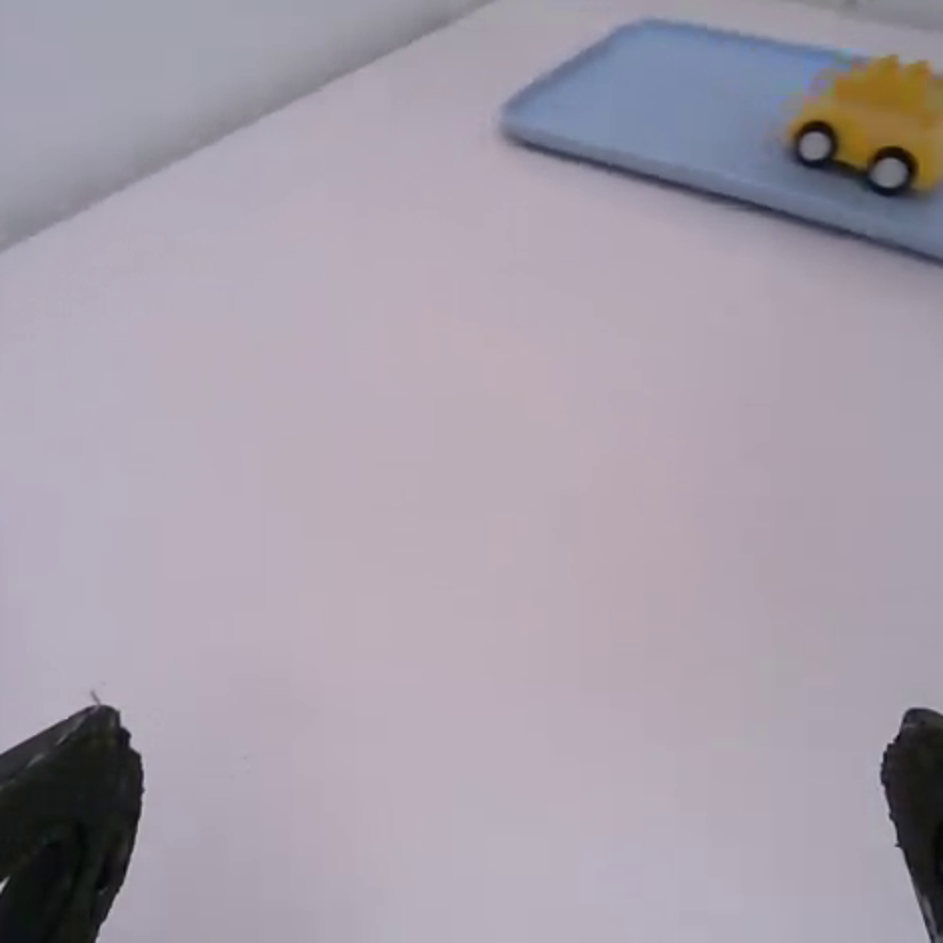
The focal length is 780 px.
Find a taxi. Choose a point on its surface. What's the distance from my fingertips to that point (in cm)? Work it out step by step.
Where the fingertips would meet: at (504, 754), depth ~ 9.5 cm
Taxi: at (884, 124), depth ~ 45.2 cm
Ahead = object depth - fingertip depth = 45.2 - 9.5 = 35.7 cm
Right of the fingertips ~ 22.4 cm
Down from the fingertips ~ -23.7 cm
Total distance = sqrt(ahead**2 + right**2 + down**2) = sqrt(35.7**2 + 22.4**2 + (-23.7)**2) = 48.4 cm
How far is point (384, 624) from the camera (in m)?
0.250
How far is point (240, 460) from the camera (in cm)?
29.7
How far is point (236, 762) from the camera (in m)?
0.217
